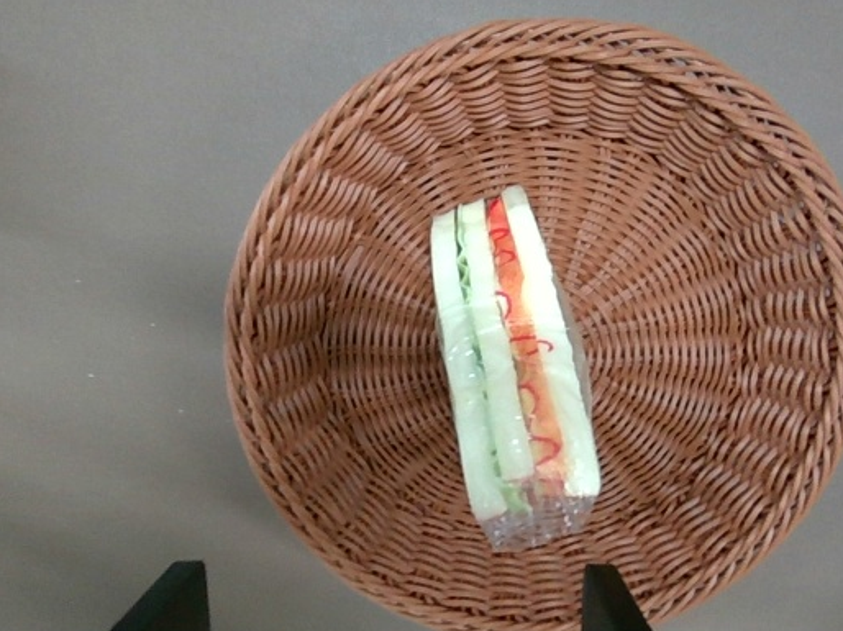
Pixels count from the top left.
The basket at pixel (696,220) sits 31 centimeters from the camera.
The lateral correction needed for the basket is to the right.
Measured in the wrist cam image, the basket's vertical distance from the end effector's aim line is 10 centimeters up.
